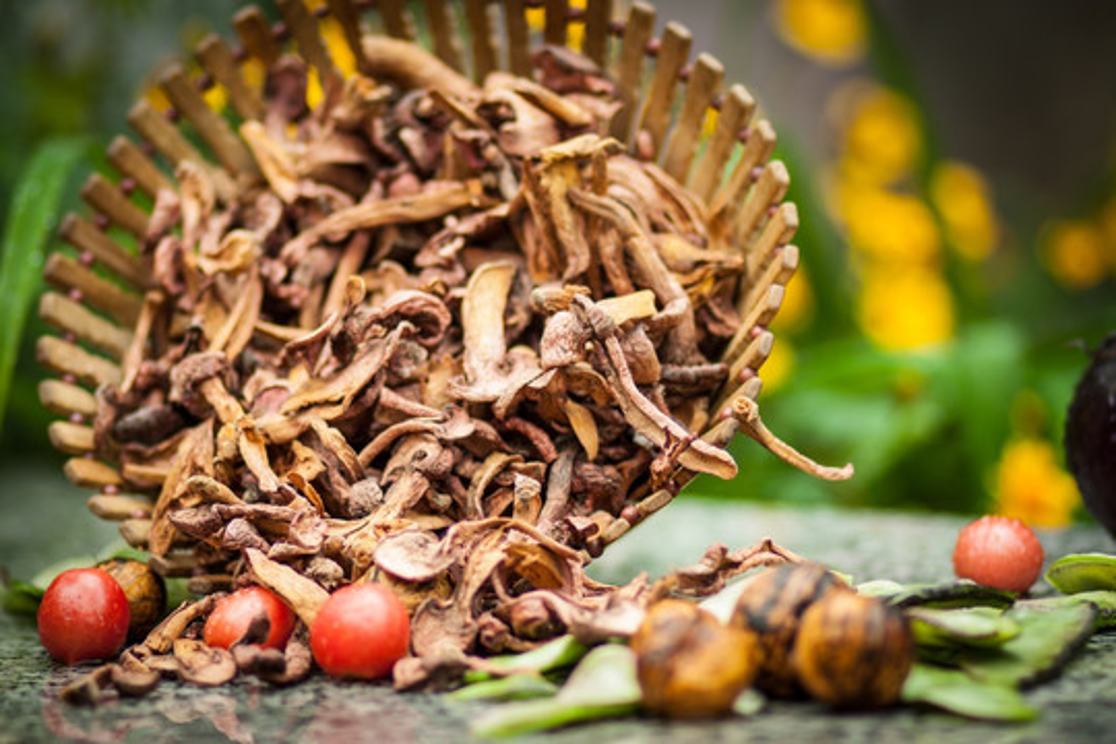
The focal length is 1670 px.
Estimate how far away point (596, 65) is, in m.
0.485
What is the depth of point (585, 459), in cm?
42.5
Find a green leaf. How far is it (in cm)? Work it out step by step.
Pixel: (966, 695)
Opposite edges: (908, 680), (1036, 714)
Span in the image = sqrt((1036 - 908)^2 + (714 - 680)^2) = 132 px
Actual span ≈ 2.7 cm
Distance = focal length * actual span / span in the image = 1670 * 2.7 / 132 = 34.2 cm
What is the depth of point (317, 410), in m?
0.424
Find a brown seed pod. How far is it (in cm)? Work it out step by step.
Pixel: (782, 618)
Opposite edges: (763, 691), (796, 565)
Span in the image = sqrt((796 - 763)^2 + (691 - 565)^2) = 130 px
Actual span ≈ 2.8 cm
Distance = focal length * actual span / span in the image = 1670 * 2.8 / 130 = 36.0 cm
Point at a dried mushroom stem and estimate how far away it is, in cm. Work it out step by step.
Pixel: (778, 445)
Opposite edges: (730, 408), (842, 480)
Span in the image = sqrt((842 - 730)^2 + (480 - 408)^2) = 133 px
Actual span ≈ 3.2 cm
Distance = focal length * actual span / span in the image = 1670 * 3.2 / 133 = 40.2 cm
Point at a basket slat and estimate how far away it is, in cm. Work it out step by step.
Pixel: (662, 89)
Opposite edges: (647, 156), (680, 25)
Span in the image = sqrt((680 - 647)^2 + (156 - 25)^2) = 135 px
Actual span ≈ 3.8 cm
Distance = focal length * actual span / span in the image = 1670 * 3.8 / 135 = 47.0 cm
